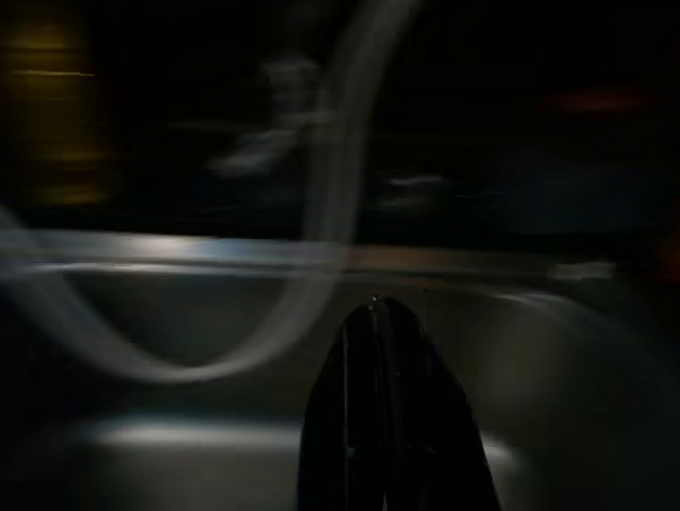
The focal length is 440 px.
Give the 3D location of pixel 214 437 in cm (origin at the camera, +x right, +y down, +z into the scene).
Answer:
(-12.2, 17.6, 42.5)

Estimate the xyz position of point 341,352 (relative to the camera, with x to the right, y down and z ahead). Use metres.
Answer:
(0.000, 0.018, 0.083)

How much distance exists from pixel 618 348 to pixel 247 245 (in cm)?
29.4

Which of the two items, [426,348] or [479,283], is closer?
[426,348]

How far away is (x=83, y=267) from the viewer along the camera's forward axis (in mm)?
362

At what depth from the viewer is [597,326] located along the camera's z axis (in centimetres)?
33.0

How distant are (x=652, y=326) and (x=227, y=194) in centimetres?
35.4

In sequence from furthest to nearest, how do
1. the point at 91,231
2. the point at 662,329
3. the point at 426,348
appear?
1. the point at 91,231
2. the point at 662,329
3. the point at 426,348

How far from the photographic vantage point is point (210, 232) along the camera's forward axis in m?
0.379

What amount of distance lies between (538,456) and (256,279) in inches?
11.09

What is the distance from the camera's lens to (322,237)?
1.233 feet

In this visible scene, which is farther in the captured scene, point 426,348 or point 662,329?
point 662,329

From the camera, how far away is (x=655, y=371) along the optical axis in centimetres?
28.8

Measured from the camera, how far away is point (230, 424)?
1.402 ft

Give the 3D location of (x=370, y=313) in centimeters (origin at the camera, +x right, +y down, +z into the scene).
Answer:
(0.6, 1.2, 9.2)

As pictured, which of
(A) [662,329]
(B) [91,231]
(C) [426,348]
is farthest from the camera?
(B) [91,231]

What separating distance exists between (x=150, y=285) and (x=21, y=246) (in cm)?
10.7

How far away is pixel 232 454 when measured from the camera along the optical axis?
1.380 feet

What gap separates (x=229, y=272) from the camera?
1.203 ft

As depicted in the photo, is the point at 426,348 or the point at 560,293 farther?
the point at 560,293

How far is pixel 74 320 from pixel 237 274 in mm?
145

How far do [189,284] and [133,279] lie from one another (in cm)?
4.6

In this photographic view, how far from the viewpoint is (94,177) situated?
0.390 metres
